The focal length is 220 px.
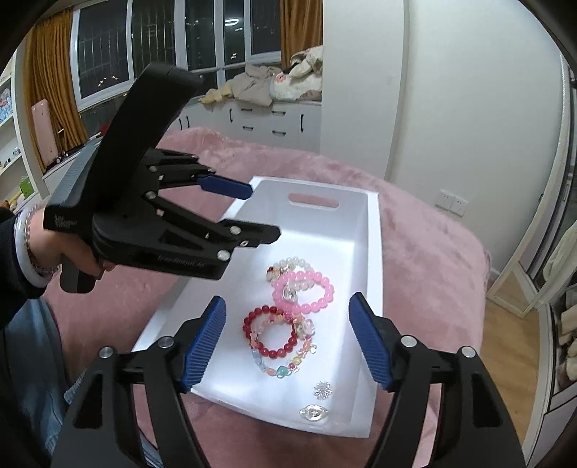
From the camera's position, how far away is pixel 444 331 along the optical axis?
0.201 metres

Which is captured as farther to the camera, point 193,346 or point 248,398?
point 248,398

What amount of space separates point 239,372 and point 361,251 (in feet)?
0.666

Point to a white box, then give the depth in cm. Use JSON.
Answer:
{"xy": [373, 252], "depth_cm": 20.6}

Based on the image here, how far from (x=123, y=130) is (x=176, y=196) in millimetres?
464

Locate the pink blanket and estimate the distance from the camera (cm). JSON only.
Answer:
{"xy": [433, 234], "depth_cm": 34.4}

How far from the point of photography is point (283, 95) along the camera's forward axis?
132.7 cm

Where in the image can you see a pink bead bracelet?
(317,284)

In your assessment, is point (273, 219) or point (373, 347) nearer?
point (373, 347)

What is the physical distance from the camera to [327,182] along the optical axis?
47.1 cm

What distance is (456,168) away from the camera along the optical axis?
31.57 inches

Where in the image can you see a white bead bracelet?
(294, 262)

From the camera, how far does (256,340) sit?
23.1 centimetres

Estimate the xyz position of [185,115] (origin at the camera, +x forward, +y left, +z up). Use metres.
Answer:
(1.682, 0.970, 1.166)

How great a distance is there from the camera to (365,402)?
0.352ft

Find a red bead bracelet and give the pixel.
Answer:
(269, 333)

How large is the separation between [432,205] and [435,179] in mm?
153

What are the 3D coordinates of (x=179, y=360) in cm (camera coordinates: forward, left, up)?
(6.7, 4.1, -4.6)

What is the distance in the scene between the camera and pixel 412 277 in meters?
0.274

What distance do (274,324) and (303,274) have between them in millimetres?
78

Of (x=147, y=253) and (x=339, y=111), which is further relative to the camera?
(x=339, y=111)

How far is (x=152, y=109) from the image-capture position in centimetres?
6.5

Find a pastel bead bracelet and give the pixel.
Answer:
[285, 365]
